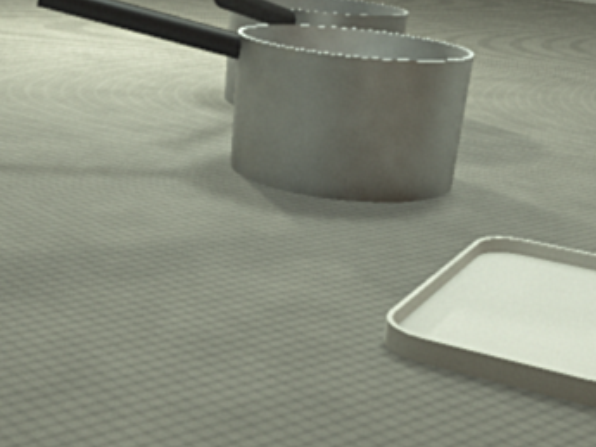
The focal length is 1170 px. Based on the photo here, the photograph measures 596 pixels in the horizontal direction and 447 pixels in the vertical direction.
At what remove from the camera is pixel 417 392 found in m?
0.581

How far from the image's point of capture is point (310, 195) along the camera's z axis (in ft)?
3.075

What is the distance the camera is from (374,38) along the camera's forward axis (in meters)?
1.089

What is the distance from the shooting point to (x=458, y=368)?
0.611 m

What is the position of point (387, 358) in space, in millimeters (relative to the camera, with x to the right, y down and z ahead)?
(47, 71, 621)

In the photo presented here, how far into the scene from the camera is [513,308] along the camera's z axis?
71.1 cm

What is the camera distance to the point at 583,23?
2751 mm

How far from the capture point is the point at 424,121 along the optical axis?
0.933 m

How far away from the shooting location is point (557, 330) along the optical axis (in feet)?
2.233

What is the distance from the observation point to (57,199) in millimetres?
854

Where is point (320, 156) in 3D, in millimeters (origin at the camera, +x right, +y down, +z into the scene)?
(18, -53, 926)

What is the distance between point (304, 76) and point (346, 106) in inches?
1.57

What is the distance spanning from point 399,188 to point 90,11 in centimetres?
28.8

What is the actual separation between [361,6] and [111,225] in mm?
675

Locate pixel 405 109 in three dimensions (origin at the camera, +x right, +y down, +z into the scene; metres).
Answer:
(0.084, -0.089, 0.920)
